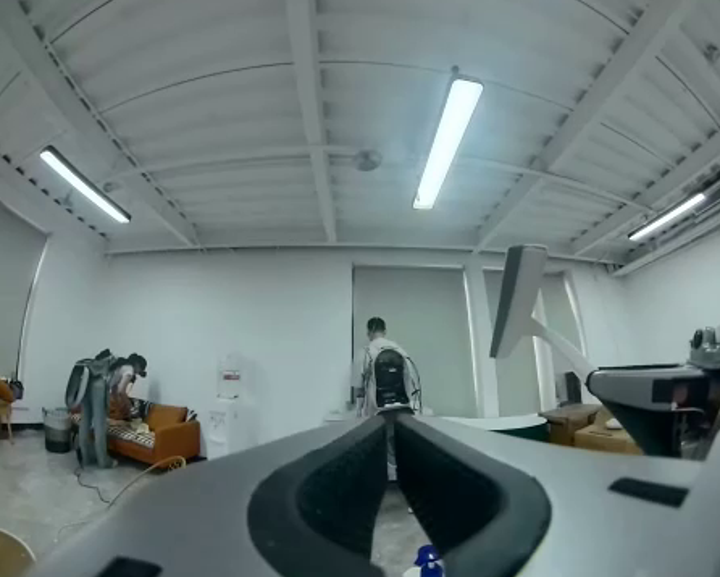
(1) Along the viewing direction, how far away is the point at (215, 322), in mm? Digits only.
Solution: 2796
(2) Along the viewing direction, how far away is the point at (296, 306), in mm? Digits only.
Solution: 2900
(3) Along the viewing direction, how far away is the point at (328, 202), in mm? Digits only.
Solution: 2220
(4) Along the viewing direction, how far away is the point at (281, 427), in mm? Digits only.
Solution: 2443
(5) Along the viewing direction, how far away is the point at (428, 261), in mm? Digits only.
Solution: 3154
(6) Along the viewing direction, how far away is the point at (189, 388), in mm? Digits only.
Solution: 2539
